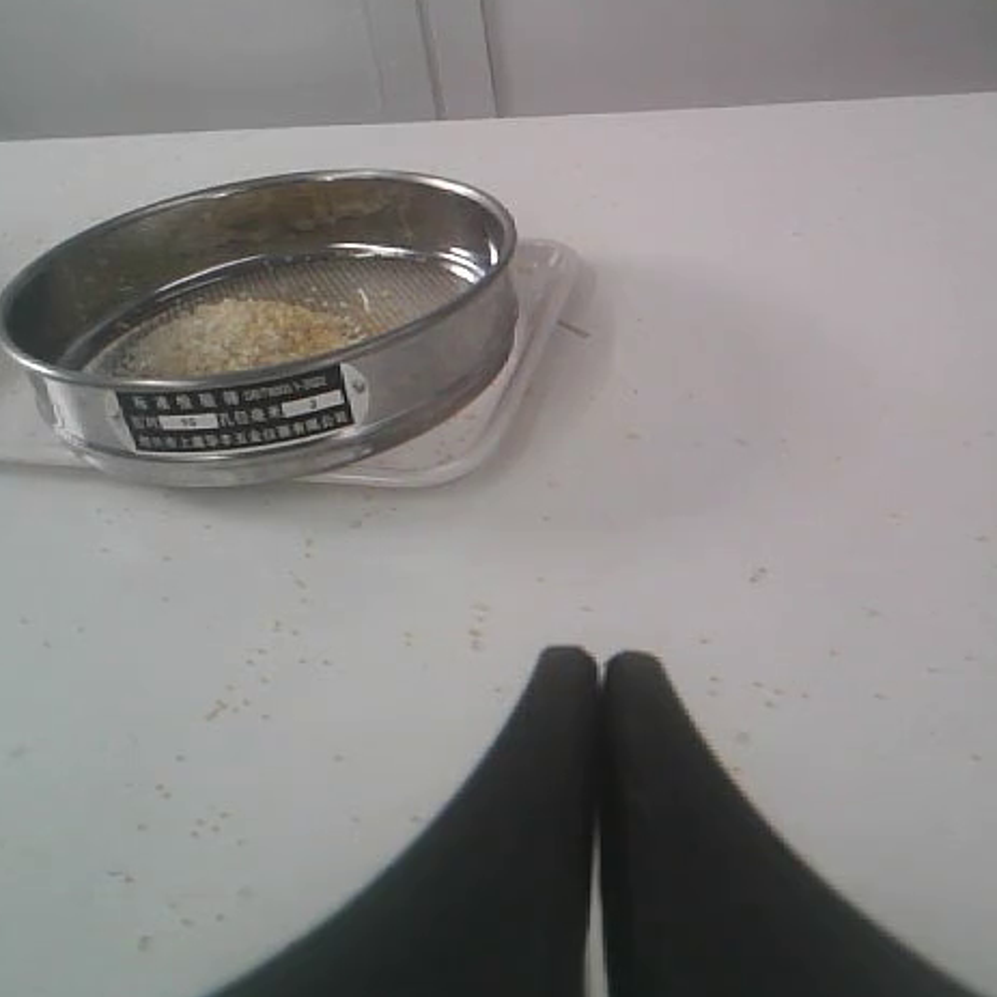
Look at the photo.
what sideways move puts the gripper in line with the tray at [528, 330] (centimetres)? Count right as positive.
-2.7

Identify whether the grains at [240, 336] is left or right of the gripper in the image.
left

In gripper-forward terms, how far away is the tray at [528, 330] from the tips (centimetres)?
36.3

